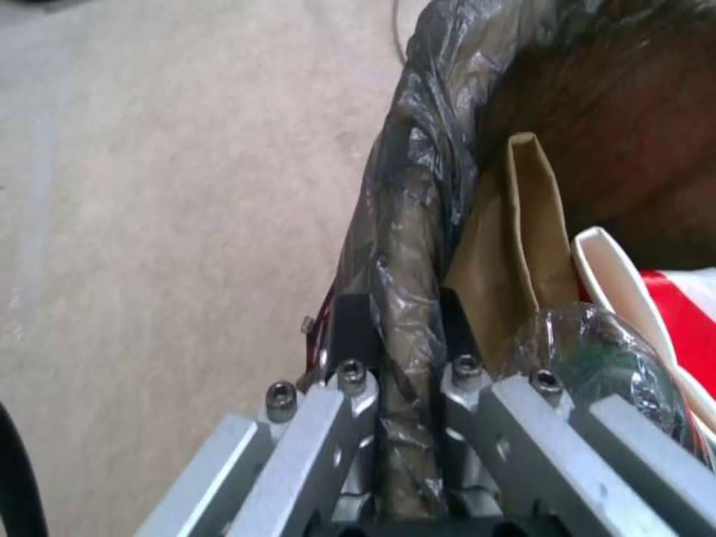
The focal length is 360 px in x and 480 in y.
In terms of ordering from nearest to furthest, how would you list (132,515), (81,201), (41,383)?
(132,515)
(41,383)
(81,201)

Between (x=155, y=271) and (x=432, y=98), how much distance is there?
60.8 centimetres

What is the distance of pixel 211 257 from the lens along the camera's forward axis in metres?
0.63

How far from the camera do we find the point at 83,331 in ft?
1.88

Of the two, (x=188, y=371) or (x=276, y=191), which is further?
(x=276, y=191)

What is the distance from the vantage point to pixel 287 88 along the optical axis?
832 millimetres

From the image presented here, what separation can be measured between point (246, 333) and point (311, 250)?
0.15 metres

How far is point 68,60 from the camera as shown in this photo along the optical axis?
0.93m

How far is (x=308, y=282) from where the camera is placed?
59.8 cm

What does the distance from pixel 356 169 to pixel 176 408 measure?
17.13 inches

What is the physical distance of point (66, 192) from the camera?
71.5 centimetres

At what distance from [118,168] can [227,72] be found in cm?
30.0

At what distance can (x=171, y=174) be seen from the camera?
72.7 centimetres

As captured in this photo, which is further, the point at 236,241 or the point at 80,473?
the point at 236,241

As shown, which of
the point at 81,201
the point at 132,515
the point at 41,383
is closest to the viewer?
the point at 132,515

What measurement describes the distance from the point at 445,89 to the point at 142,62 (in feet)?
3.34

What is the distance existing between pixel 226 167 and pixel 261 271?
21.7 cm

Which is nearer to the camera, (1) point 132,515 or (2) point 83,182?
(1) point 132,515

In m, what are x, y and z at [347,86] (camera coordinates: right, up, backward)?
(-0.018, 0.313, -0.823)

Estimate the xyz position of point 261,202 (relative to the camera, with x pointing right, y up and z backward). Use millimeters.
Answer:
(-177, 95, -680)

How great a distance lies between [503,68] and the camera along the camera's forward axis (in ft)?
0.52

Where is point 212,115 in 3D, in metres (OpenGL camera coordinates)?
(-0.318, 0.257, -0.801)

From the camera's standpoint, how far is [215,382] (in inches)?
20.73
